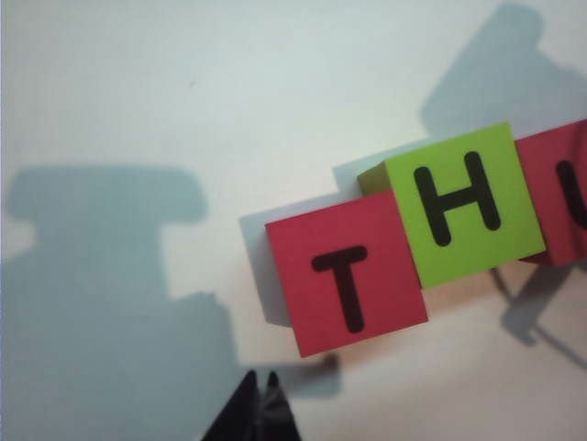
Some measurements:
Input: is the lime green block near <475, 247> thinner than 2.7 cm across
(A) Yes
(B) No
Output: (B) No
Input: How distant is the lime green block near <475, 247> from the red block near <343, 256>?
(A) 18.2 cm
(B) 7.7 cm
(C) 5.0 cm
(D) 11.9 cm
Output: (C) 5.0 cm
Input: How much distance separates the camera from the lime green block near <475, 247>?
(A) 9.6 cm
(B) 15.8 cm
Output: (B) 15.8 cm
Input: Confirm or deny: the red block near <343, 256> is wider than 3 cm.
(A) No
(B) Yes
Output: (B) Yes
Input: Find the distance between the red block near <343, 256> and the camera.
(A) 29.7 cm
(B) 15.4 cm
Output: (B) 15.4 cm
